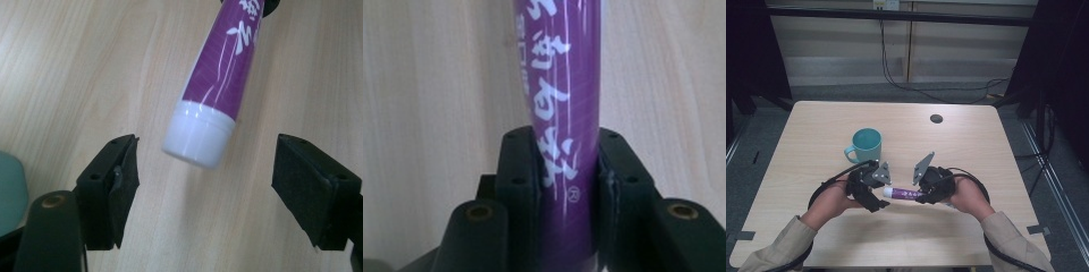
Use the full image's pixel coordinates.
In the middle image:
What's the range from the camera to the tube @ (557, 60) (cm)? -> Estimated at 6.9 centimeters.
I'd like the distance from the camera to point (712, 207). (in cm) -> The camera is 16.0 centimeters from point (712, 207).
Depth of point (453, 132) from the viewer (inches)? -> Around 6.0 inches.
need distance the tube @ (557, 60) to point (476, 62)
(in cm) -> 9.6 centimeters
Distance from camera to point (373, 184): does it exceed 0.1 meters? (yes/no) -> Yes.
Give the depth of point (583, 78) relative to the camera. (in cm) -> 7.2 centimeters or so.
